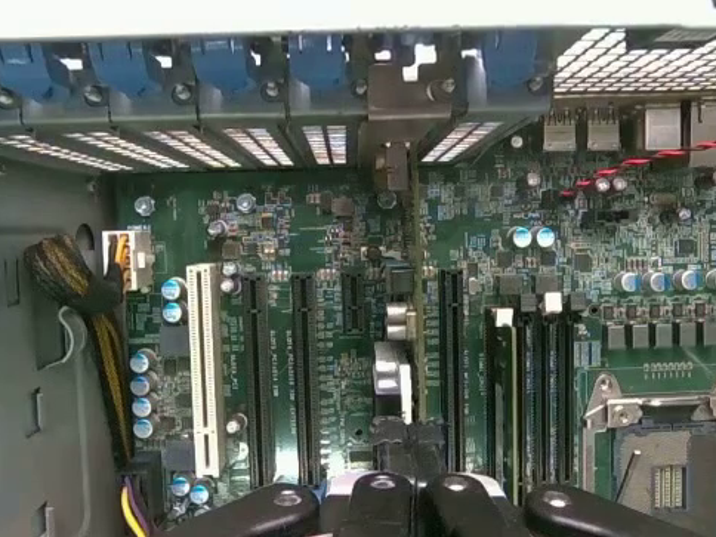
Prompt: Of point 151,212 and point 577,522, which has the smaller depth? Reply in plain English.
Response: It looks like point 577,522 is nearer.

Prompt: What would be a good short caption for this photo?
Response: A robotic gripper at work inside an open desktop computer.

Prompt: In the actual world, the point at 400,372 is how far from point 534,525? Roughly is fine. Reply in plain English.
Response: ~9 centimeters

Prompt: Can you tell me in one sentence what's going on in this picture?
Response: A dark gripper reaches into an open computer case, over a green circuit board with expansion slots, capacitors and an upright card.

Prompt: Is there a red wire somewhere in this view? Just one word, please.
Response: Yes

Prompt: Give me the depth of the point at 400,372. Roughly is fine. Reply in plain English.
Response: Looks like 18 centimeters.

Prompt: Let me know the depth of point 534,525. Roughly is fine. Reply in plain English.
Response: 10 centimeters.

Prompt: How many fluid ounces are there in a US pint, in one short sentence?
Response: There are 16 US fluid ounces in a US pint.

